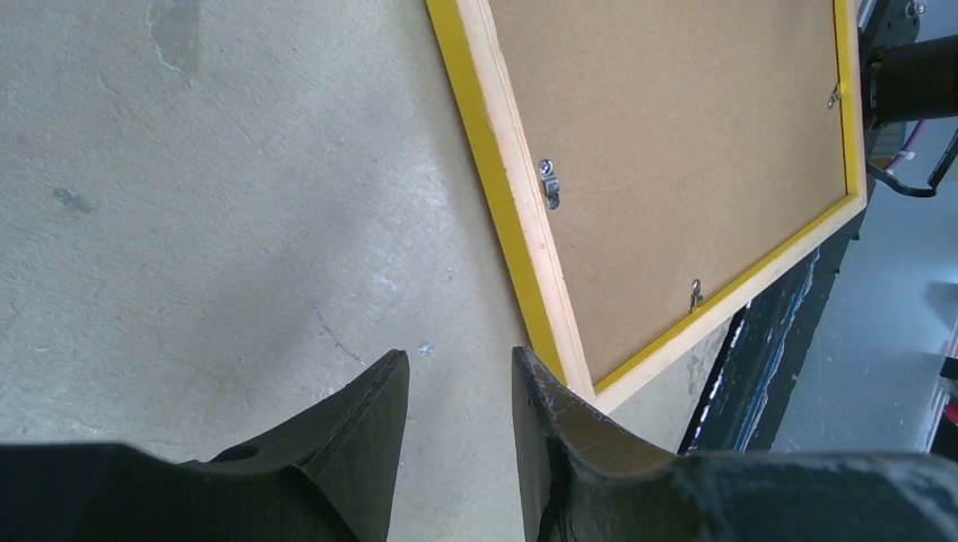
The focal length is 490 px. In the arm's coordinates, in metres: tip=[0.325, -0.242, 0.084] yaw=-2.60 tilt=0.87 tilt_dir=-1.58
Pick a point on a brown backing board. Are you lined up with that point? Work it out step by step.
Brown backing board: at (673, 90)
Going straight down, the gripper lands at: (379, 316)
Gap right in the picture ≈ 0.166 m
Gap up in the picture ≈ 0.114 m
Picture right, in the arm's axes = (cos(yaw), sin(yaw)) = (cos(-2.60), sin(-2.60)) = (-0.857, -0.516)
Picture up, in the arm's axes = (-sin(yaw), cos(yaw)) = (0.516, -0.857)
Move = gap right * picture right + gap up * picture up = 0.166 * (-0.857, -0.516) + 0.114 * (0.516, -0.857) = (-0.083, -0.183) m
New position = tip + move = (0.325, -0.242) + (-0.083, -0.183) = (0.242, -0.425) m
Distance to move = sqrt((-0.083)^2 + (-0.183)^2) = 0.201 m
Lined up (within 0.02 m)? 0.201 >= 0.02, so no
